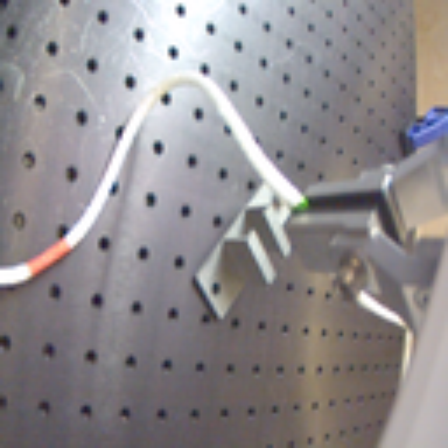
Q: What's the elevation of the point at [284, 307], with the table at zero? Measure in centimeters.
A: 0.0 cm.
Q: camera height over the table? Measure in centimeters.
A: 20.1 cm.
